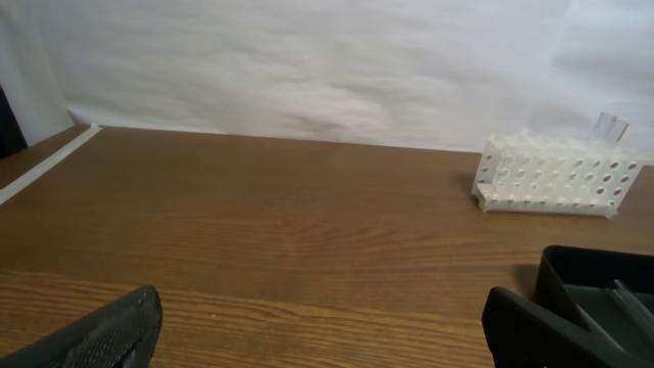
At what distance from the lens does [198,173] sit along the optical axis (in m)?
0.517

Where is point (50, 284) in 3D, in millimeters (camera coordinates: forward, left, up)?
(318, 261, -97)

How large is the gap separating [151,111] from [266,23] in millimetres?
293

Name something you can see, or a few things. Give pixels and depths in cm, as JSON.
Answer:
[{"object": "rack", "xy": [556, 175], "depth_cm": 42.1}]

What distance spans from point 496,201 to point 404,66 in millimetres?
269

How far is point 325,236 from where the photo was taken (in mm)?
394

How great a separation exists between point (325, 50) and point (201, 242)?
377mm

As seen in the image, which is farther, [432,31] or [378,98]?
[378,98]

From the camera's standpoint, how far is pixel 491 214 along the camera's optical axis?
0.443 m

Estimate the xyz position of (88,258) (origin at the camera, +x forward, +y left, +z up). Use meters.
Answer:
(0.350, 0.247, -0.078)

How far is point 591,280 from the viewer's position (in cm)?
32.6

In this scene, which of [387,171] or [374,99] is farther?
[374,99]

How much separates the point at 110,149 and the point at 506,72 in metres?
0.693

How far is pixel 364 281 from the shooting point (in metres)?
0.333

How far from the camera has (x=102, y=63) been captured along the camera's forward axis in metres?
0.618

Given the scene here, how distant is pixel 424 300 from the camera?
314 mm

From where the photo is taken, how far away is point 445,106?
586 millimetres

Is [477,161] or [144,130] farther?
[144,130]
